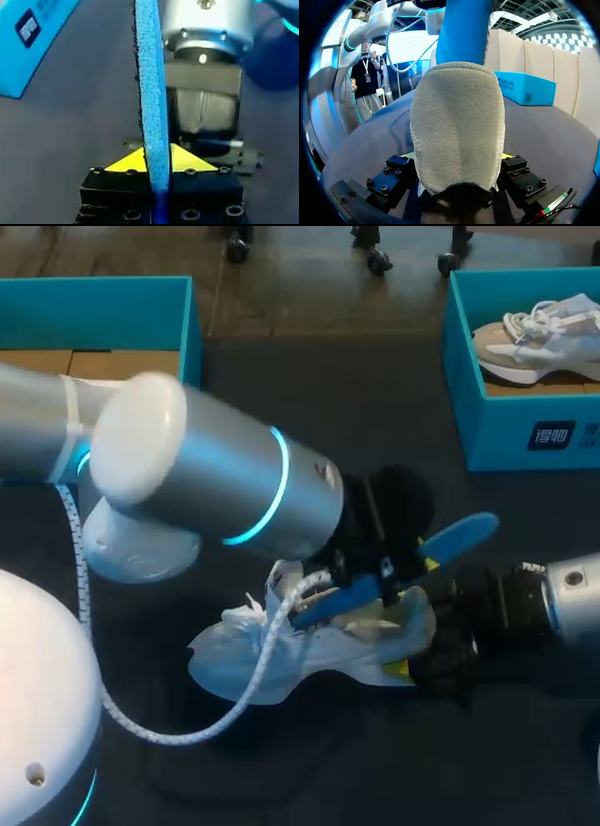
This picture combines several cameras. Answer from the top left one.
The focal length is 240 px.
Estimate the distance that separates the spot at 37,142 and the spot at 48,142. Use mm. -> approx. 21 millimetres
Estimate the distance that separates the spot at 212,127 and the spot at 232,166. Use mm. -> approx. 74 millimetres
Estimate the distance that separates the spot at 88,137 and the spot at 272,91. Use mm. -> approx. 273 millimetres
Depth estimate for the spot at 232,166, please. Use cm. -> approx. 20.2 centimetres
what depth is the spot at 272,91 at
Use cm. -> approx. 32.2 centimetres
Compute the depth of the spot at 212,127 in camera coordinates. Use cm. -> approx. 15.0 centimetres
